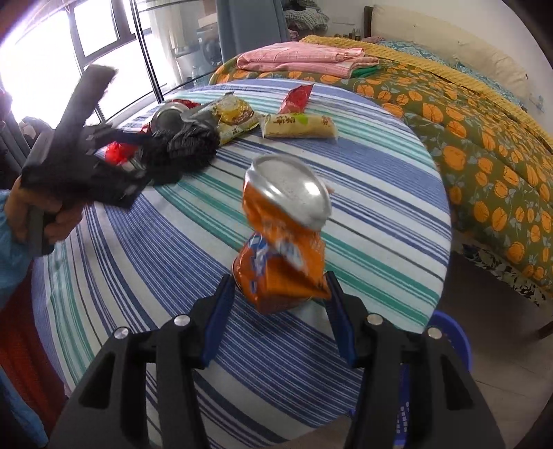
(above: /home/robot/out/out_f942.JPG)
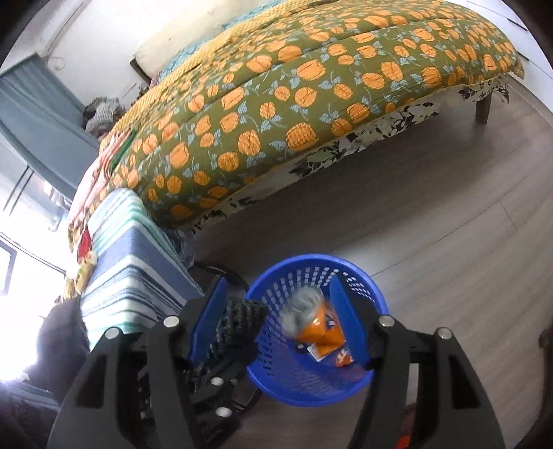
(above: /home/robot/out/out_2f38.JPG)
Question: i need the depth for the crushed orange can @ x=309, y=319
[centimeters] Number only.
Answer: 41.8

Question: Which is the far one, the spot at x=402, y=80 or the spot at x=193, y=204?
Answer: spot at x=193, y=204

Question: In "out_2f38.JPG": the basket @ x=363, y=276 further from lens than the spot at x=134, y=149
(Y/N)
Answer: N

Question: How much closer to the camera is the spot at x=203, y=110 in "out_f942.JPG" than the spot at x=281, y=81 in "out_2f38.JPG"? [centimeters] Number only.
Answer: 6.9

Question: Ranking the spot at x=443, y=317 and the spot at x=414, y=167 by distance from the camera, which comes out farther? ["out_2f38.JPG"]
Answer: spot at x=414, y=167

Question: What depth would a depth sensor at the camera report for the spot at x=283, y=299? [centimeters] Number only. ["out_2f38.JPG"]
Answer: 42.0

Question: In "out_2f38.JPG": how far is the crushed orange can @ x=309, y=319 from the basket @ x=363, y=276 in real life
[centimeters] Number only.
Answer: 18.7

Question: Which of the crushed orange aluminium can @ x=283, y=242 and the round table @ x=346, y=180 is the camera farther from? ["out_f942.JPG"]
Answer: round table

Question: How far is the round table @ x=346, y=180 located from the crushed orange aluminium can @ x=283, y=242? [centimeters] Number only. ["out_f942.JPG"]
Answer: 12.9

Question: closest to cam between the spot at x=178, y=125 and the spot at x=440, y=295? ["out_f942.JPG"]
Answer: spot at x=440, y=295

